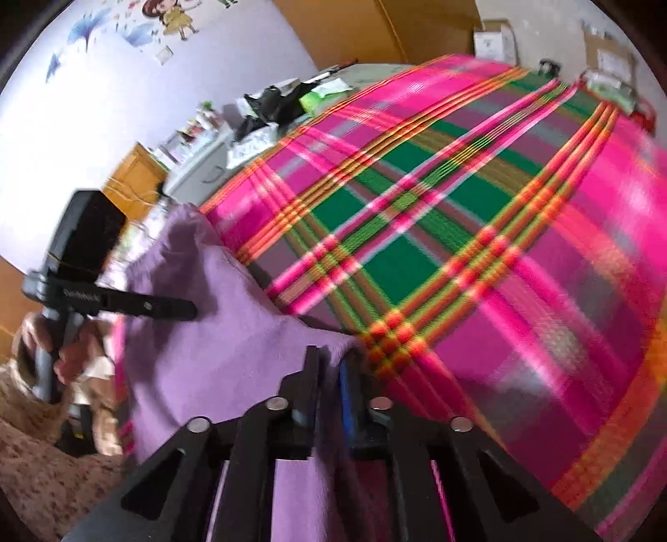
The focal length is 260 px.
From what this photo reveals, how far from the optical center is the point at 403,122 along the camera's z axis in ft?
0.69

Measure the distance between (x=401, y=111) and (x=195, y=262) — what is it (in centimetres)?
26.6

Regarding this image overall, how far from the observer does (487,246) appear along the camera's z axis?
12.6 cm

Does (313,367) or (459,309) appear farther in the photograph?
(459,309)

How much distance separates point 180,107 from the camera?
0.99 m

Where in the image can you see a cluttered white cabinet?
(199, 169)

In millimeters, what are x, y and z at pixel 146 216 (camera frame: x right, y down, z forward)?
(-1063, -404, 1159)

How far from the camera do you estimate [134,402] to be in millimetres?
182

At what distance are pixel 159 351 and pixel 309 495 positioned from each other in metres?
0.19

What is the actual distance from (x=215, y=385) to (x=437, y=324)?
147 mm

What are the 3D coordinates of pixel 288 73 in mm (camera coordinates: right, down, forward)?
(-259, -1277, 1132)

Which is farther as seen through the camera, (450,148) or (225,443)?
(450,148)

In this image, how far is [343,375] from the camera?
98mm

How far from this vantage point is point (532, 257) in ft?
0.36

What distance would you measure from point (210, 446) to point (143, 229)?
135.4cm

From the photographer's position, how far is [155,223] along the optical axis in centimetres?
99.6

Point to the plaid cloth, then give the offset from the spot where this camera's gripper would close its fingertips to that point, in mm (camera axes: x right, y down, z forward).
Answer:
[458, 249], offset (71, -57, 4)

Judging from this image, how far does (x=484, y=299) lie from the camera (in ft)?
0.38

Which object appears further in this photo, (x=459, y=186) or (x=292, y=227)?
(x=292, y=227)
